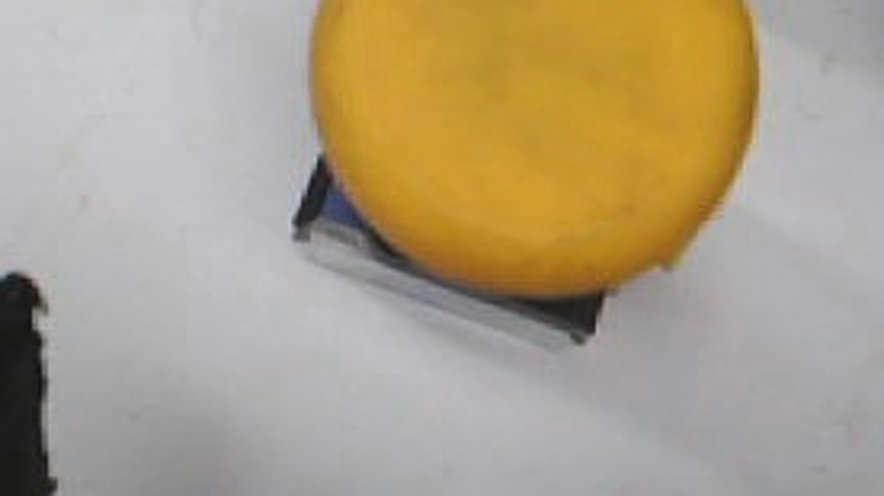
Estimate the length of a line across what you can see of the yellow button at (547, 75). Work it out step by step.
True size ≈ 3.8 cm
Edge pixels: (312, 75), (754, 75)
Apparent size = 754 - 312 = 442 px
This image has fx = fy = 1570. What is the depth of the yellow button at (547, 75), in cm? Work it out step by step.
Distance from the camera = focal length · true size / apparent size = 1570 · 3.8 / 442 = 13.5 cm
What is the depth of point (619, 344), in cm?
20.1
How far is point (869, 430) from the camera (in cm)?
20.1
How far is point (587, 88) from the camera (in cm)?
13.2
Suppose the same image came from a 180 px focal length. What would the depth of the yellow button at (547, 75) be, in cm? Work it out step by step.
Distance from the camera = focal length · true size / apparent size = 180 · 3.8 / 442 = 1.5 cm
